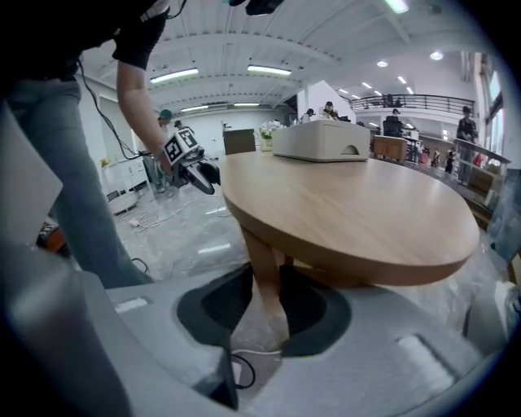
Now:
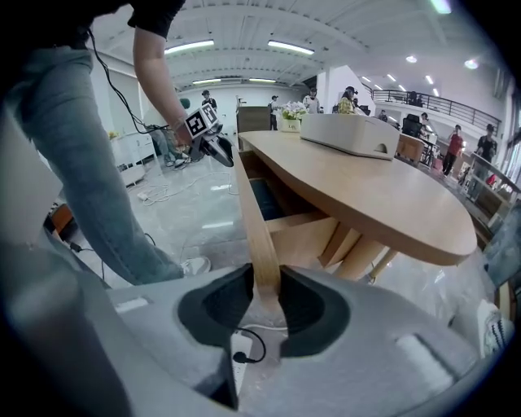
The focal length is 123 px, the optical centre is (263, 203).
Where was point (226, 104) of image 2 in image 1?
[214, 130]
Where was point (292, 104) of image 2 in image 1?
[268, 124]
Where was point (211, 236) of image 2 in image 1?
[199, 260]
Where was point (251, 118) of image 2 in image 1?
[236, 141]
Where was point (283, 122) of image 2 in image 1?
[263, 142]
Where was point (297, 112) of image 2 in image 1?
[273, 131]
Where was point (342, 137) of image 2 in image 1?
[306, 146]
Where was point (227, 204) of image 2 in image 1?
[216, 226]
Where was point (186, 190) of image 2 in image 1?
[176, 216]
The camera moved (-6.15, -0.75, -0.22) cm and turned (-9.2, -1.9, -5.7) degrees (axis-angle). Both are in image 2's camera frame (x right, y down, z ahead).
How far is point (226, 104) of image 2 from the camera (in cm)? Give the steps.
Match in image 1: (214, 130)
Lens distortion: too large to triangulate
Depth by eye: about 476.9 cm
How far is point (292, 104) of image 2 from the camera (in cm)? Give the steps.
Match in image 1: (268, 124)
Lens distortion: too large to triangulate
Depth by eye: about 59.7 cm
